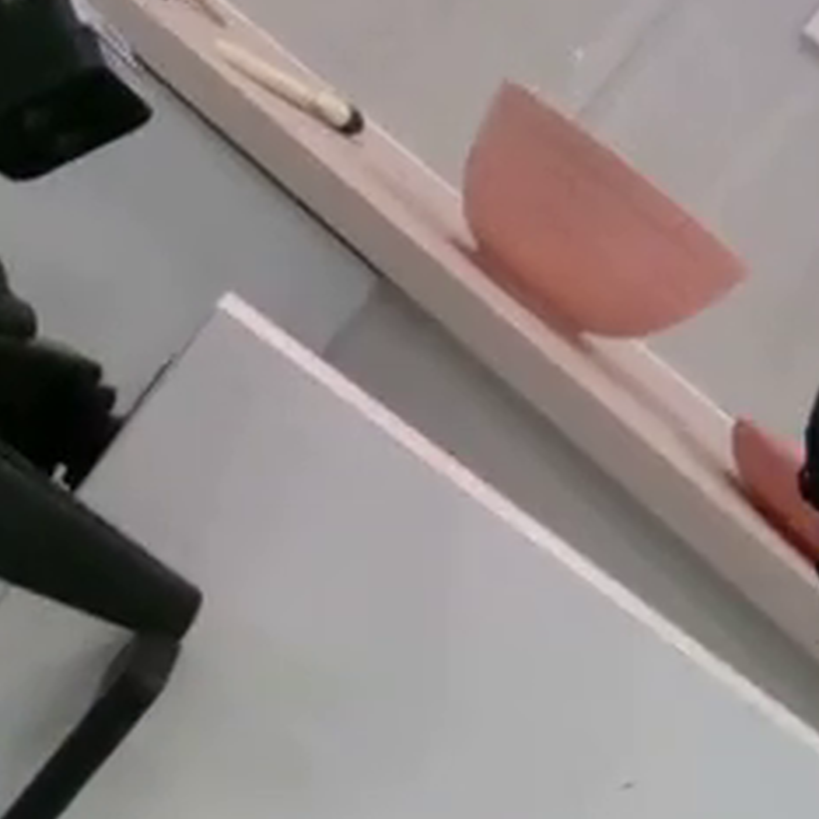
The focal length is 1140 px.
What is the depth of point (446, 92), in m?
1.082
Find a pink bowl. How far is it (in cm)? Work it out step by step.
Location: (596, 246)
Endpoints: (473, 148), (681, 319)
Span in pixels = √((681 − 473)² + (319 − 148)²) = 269 px
Real span ≈ 12.3 cm
Depth = focal length × real span ÷ span in pixels = 1140 × 12.3 ÷ 269 = 52.1 cm
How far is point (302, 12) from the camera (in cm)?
116.0
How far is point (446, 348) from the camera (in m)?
0.432
